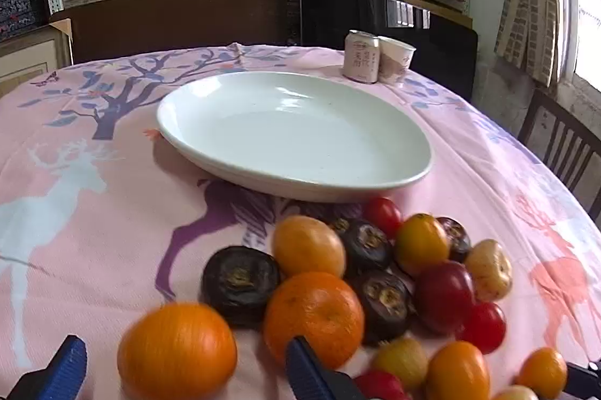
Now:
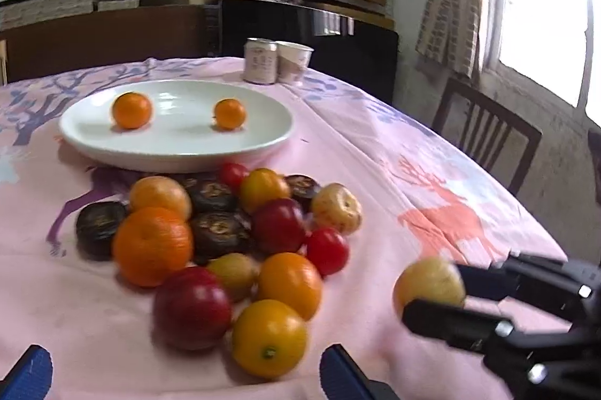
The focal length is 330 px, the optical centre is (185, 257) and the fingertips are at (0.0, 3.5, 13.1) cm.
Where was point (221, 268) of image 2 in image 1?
[398, 361]
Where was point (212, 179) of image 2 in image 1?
[359, 217]
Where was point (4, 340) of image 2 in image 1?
out of view
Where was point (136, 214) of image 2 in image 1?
[301, 279]
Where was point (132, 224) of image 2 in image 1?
[303, 295]
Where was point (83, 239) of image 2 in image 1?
[209, 294]
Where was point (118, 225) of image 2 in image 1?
[270, 288]
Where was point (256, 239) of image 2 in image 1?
[420, 310]
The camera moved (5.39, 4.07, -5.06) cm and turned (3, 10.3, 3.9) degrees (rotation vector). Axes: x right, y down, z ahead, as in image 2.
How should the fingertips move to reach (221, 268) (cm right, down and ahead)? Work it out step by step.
In image 1: (398, 361)
Lens distortion: too large to triangulate
Depth by eye ≈ 17.9 cm
Right of the camera = (x − centre x) × depth ÷ focal length = (221 − 185) × 17.9 ÷ 330 = 2.0 cm
Down from the camera = (y − centre y) × depth ÷ focal length = (268 − 257) × 17.9 ÷ 330 = 0.6 cm
From the fingertips = (right, down, depth) − fingertips = (2.0, 0.6, 17.9) − (0.0, 3.5, 13.1) = (2.0, -2.9, 4.8) cm
Would the fingertips close on that exact spot? no
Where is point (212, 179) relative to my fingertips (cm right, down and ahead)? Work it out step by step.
In image 1: (359, 217)
Lens distortion: too large to triangulate
Depth by eye ≈ 25.7 cm
Right of the camera = (x − centre x) × depth ÷ focal length = (212 − 185) × 25.7 ÷ 330 = 2.1 cm
Down from the camera = (y − centre y) × depth ÷ focal length = (179 − 257) × 25.7 ÷ 330 = -6.1 cm
From the fingertips = (right, down, depth) − fingertips = (2.1, -6.1, 25.7) − (0.0, 3.5, 13.1) = (2.1, -9.6, 12.6) cm
Would the fingertips close on that exact spot? no
